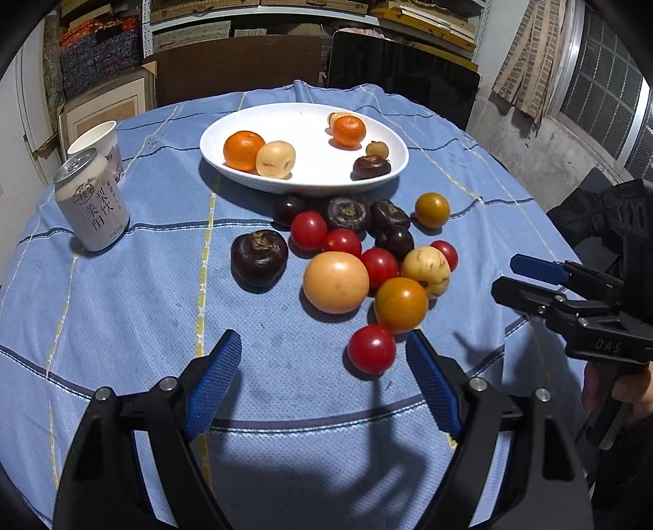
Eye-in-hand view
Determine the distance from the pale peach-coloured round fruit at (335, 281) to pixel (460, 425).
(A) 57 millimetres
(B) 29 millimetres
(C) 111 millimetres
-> C
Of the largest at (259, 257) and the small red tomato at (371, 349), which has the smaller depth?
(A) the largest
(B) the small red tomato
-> B
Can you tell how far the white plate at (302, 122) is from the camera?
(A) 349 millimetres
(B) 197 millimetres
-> A
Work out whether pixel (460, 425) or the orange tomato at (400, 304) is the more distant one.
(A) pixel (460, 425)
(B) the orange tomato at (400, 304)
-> B
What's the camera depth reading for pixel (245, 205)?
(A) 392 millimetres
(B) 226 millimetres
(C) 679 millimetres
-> B
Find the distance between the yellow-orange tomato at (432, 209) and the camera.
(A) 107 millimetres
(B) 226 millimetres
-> B
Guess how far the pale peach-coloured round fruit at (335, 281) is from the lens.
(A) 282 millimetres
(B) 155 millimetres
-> B
